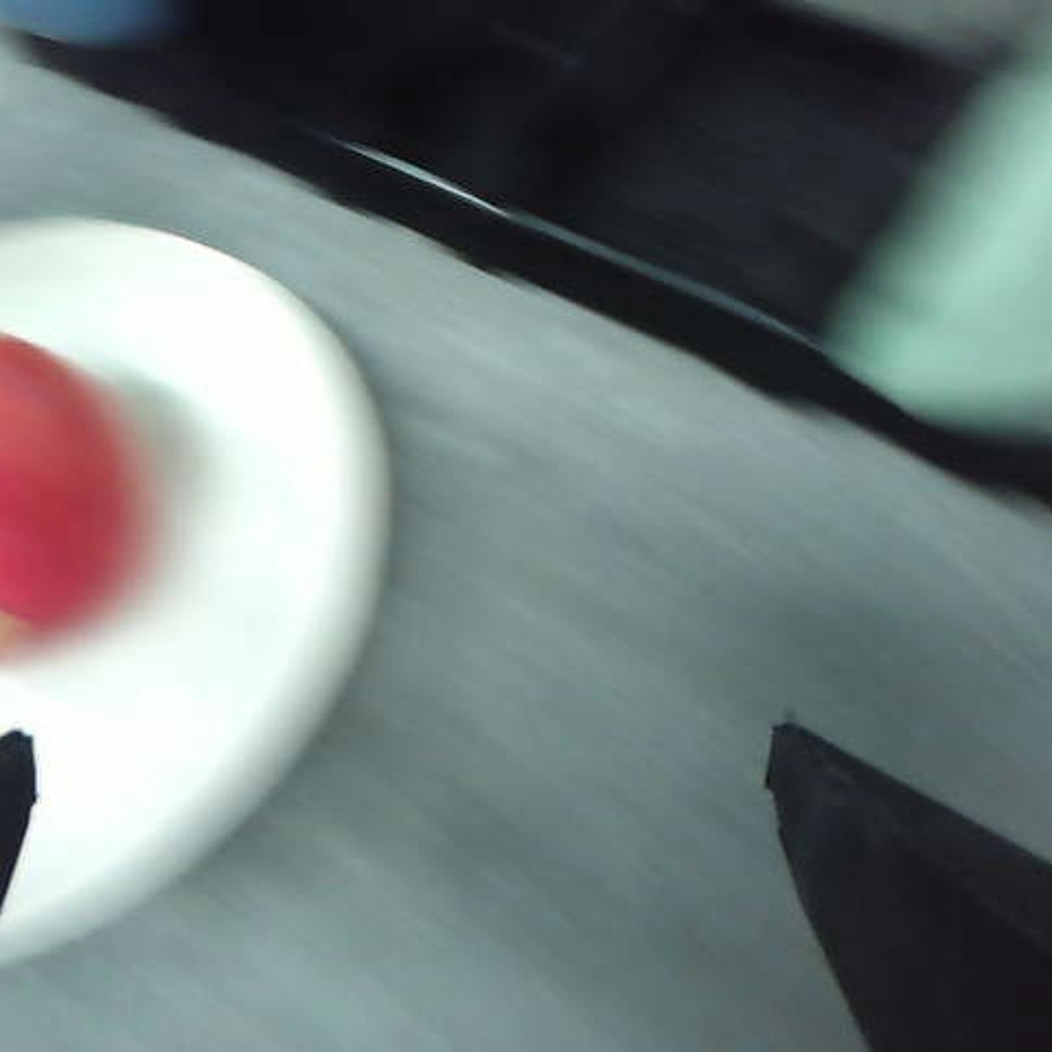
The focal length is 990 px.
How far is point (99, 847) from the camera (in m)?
0.223
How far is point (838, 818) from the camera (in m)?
0.100
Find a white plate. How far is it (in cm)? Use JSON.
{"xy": [167, 717], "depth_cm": 24.1}
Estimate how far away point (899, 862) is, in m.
0.091
